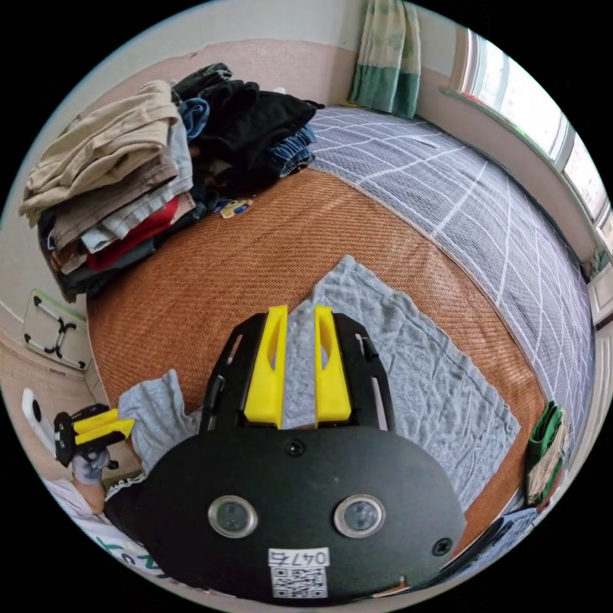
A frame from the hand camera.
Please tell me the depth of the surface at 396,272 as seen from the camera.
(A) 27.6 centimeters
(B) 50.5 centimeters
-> A
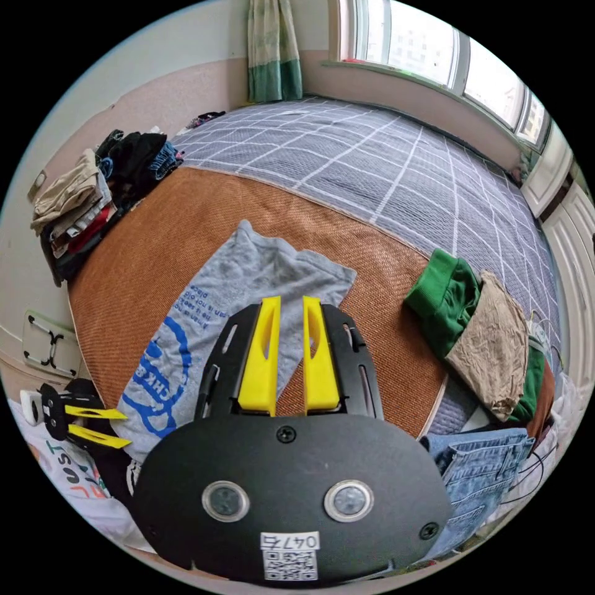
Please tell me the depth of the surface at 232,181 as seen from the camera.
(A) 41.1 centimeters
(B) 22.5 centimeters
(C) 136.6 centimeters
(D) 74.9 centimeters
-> A
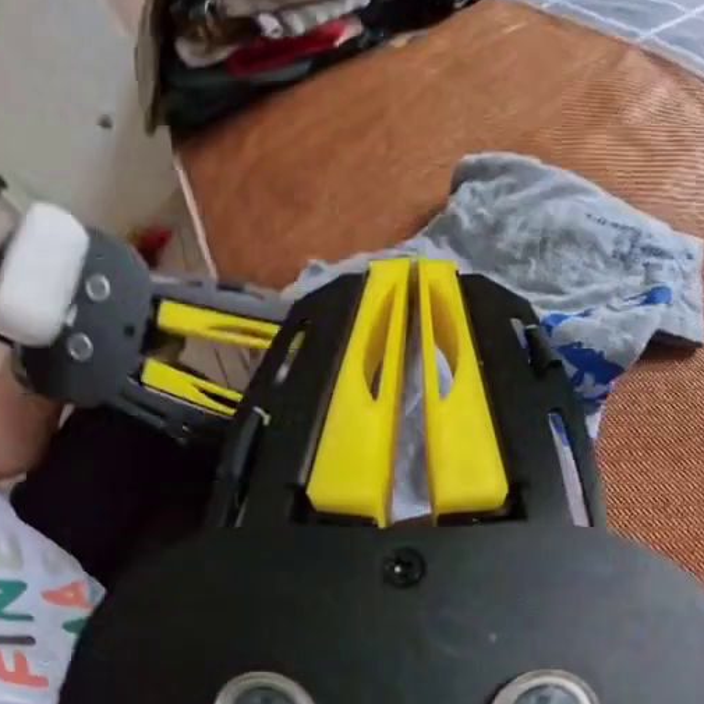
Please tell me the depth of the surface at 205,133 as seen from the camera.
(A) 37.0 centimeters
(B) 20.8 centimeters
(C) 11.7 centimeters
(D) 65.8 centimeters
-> D
